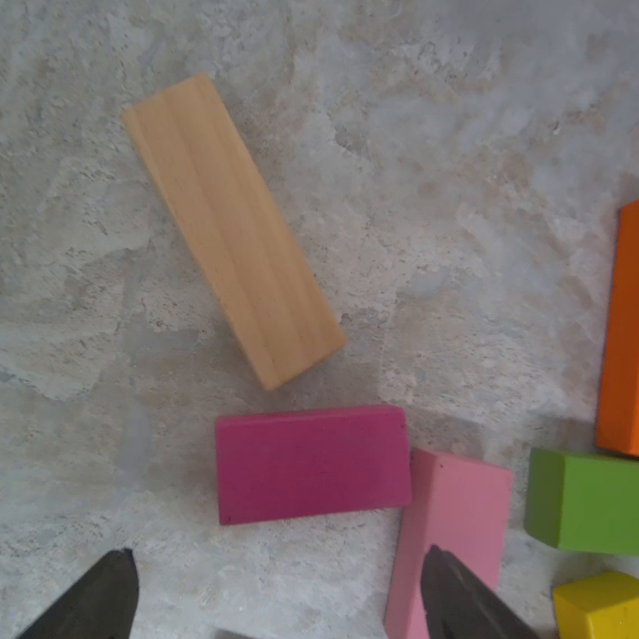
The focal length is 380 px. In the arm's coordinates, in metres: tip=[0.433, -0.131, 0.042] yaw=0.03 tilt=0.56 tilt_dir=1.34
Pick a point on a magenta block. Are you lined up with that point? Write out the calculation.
Magenta block: at (310, 464)
Going straight down, the gripper lands at: (268, 524)
Error right in the picture ≈ 0.011 m
Error up in the picture ≈ 0.021 m
Picture right, in the arm's axes = (cos(yaw), sin(yaw)) = (cos(0.03), sin(0.03)) = (1.000, 0.030)
Picture up, in the arm's axes = (-sin(yaw), cos(yaw)) = (-0.030, 1.000)
Move = error right × picture right + error up × picture up = 0.011 × (1.000, 0.030) + 0.021 × (-0.030, 1.000) = (0.010, 0.021) m
New position = tip + move = (0.433, -0.131) + (0.010, 0.021) = (0.443, -0.110) m
Distance to move = √(0.010² + 0.021²) = 0.023 m
Lined up (within 0.02 m)? 0.023 ≥ 0.02, so no
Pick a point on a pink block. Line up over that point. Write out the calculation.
Pink block: at (452, 511)
Going straight down, the gripper lands at: (268, 524)
Error right in the picture ≈ 0.054 m
Error up in the picture ≈ 0.005 m
Picture right, in the arm's axes = (cos(yaw), sin(yaw)) = (cos(0.03), sin(0.03)) = (1.000, 0.030)
Picture up, in the arm's axes = (-sin(yaw), cos(yaw)) = (-0.030, 1.000)
Move = error right × picture right + error up × picture up = 0.054 × (1.000, 0.030) + 0.005 × (-0.030, 1.000) = (0.054, 0.007) m
New position = tip + move = (0.433, -0.131) + (0.054, 0.007) = (0.487, -0.124) m
Distance to move = √(0.054² + 0.007²) = 0.054 m
Lined up before moving (within 0.02 m)? 0.054 ≥ 0.02, so no
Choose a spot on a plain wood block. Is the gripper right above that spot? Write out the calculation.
Plain wood block: at (233, 229)
Going straight down, the gripper lands at: (268, 524)
Error right in the picture ≈ -0.012 m
Error up in the picture ≈ 0.084 m
Picture right, in the arm's axes = (cos(yaw), sin(yaw)) = (cos(0.03), sin(0.03)) = (1.000, 0.030)
Picture up, in the arm's axes = (-sin(yaw), cos(yaw)) = (-0.030, 1.000)
Move = error right × picture right + error up × picture up = -0.012 × (1.000, 0.030) + 0.084 × (-0.030, 1.000) = (-0.015, 0.084) m
New position = tip + move = (0.433, -0.131) + (-0.015, 0.084) = (0.418, -0.047) m
Distance to move = √((-0.015)² + 0.084²) = 0.085 m
Lined up (within 0.02 m)? 0.085 ≥ 0.02, so no
